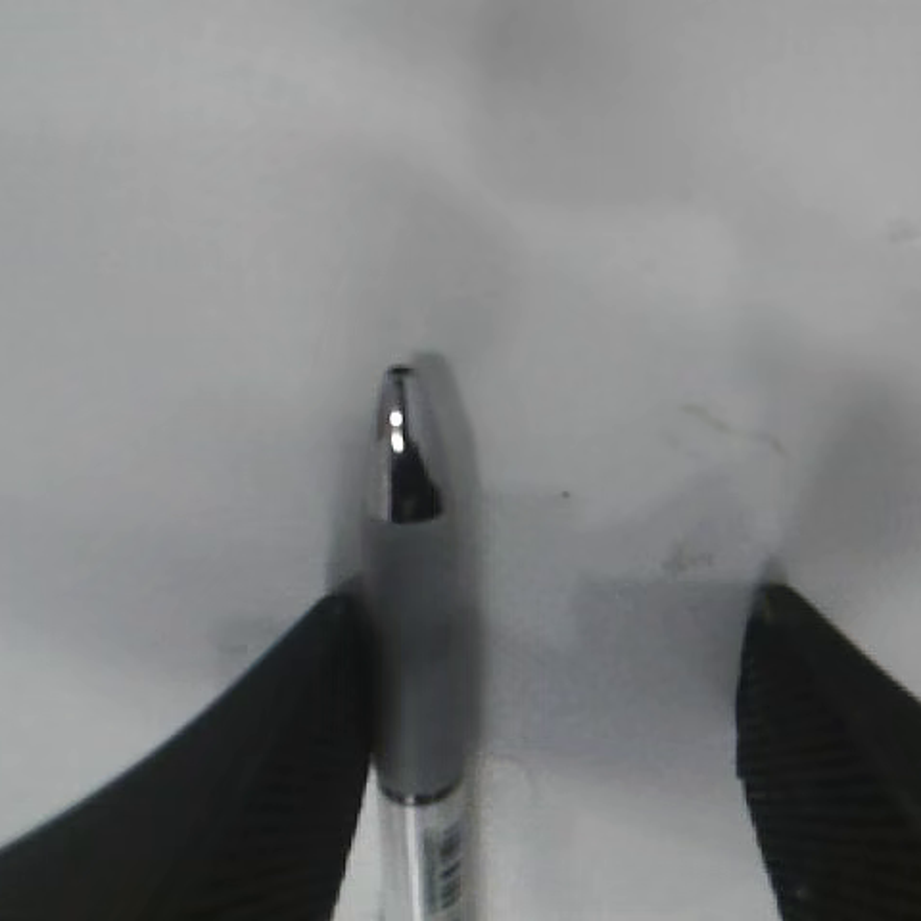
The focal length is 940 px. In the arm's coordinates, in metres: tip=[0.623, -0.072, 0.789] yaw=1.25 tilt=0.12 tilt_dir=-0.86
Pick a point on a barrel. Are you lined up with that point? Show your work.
Barrel: pixel (415, 636)
Going straight down, the gripper lands at: (549, 621)
Offset right in the image ≈ -0.015 m
Offset up in the image ≈ 0.005 m
Image right, in the arm's axes = (cos(yaw), sin(yaw)) = (cos(1.25), sin(1.25)) = (0.315, 0.949)
Image up, in the arm's axes = (-sin(yaw), cos(yaw)) = (-0.949, 0.315)
Move = offset right · image right + offset up · image up = -0.015 · (0.315, 0.949) + 0.005 · (-0.949, 0.315) = (-0.009, -0.013) m
New position = tip + move = (0.623, -0.072) + (-0.009, -0.013) = (0.614, -0.085) m
Distance to move = √((-0.009)² + (-0.013)²) = 0.016 m
Lined up (within 0.02 m)? 0.016 < 0.02, so yes
